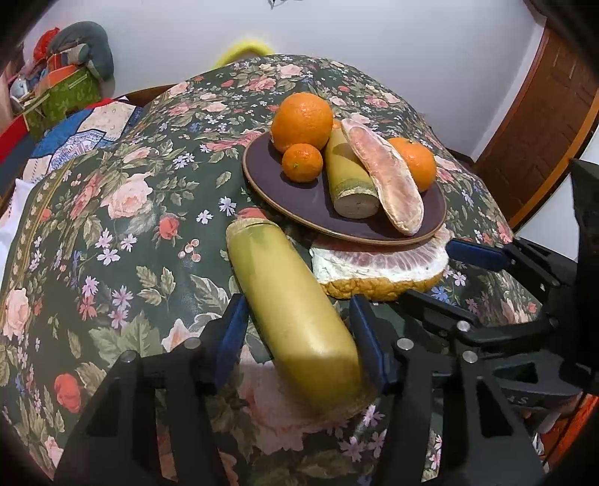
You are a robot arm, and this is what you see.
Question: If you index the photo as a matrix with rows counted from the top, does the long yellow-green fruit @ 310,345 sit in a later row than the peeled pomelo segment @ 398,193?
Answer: Yes.

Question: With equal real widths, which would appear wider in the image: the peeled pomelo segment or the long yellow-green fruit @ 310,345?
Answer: The long yellow-green fruit.

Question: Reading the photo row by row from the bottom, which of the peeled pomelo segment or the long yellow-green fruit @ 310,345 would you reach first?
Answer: The long yellow-green fruit.

